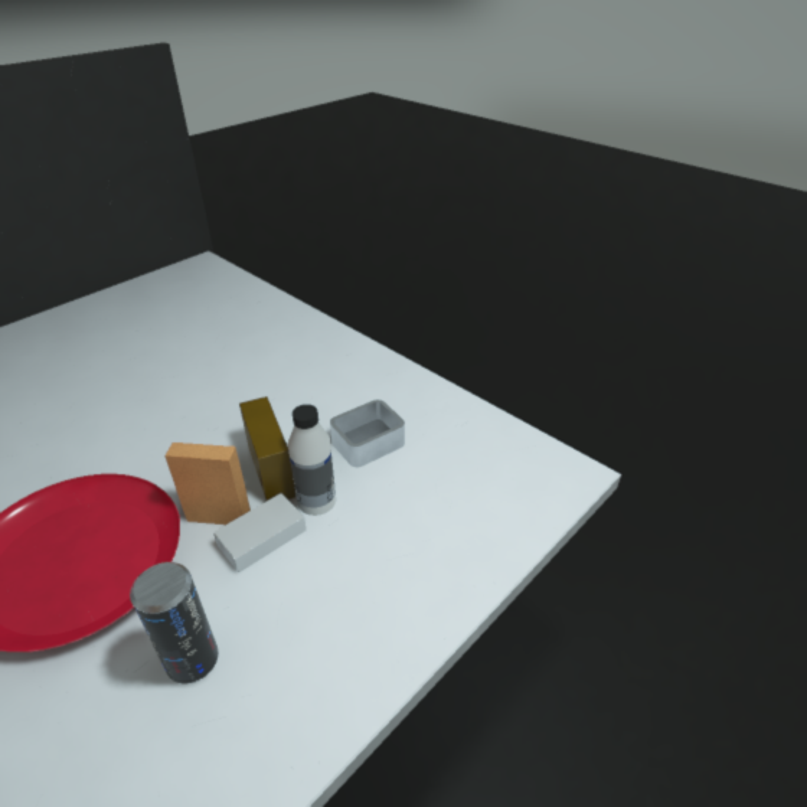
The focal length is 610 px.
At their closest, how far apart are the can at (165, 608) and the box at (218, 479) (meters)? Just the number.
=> 0.149
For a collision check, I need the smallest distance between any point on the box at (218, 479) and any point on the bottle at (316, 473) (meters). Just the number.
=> 0.059
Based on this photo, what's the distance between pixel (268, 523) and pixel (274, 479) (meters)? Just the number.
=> 0.060
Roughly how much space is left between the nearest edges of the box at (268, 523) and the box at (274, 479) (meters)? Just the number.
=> 0.009
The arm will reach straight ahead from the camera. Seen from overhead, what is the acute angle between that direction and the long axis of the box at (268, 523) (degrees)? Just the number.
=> 49
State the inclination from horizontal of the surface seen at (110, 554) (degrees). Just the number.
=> 0
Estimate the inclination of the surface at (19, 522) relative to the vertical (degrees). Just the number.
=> 62
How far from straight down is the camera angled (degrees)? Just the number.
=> 51
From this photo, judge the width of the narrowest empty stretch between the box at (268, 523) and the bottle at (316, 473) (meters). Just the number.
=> 0.013
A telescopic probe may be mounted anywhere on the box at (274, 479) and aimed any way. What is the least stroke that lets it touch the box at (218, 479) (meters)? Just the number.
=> 0.022
